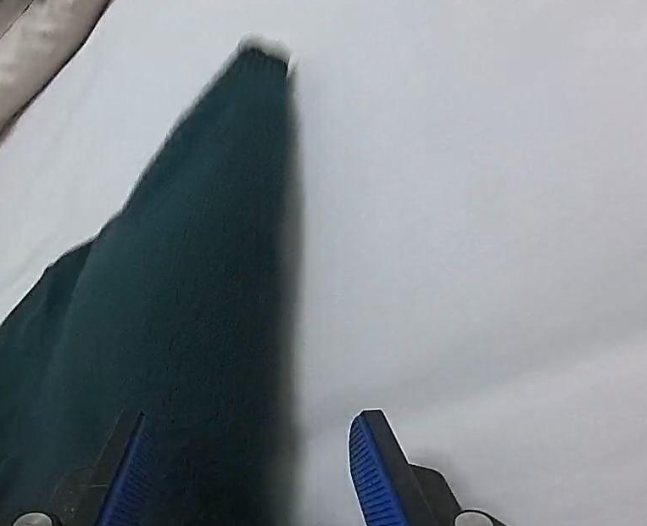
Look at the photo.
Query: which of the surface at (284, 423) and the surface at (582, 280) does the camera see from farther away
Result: Looks like the surface at (284, 423).
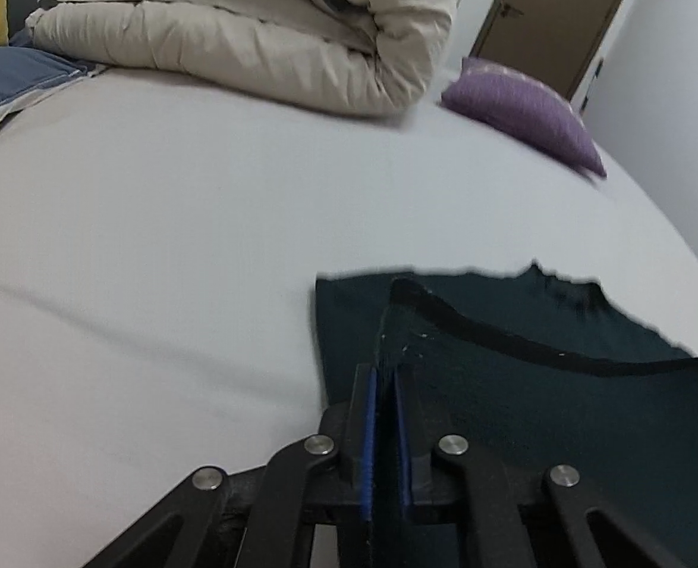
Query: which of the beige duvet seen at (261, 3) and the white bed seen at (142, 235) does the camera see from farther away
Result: Looks like the beige duvet.
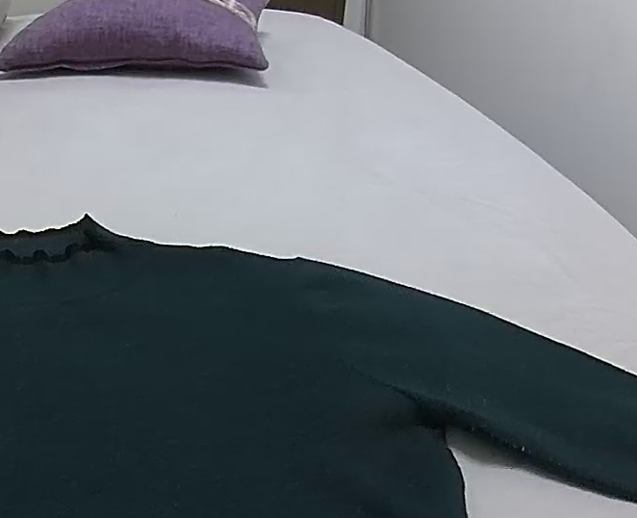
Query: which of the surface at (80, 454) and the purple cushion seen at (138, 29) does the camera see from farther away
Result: Looks like the purple cushion seen at (138, 29).
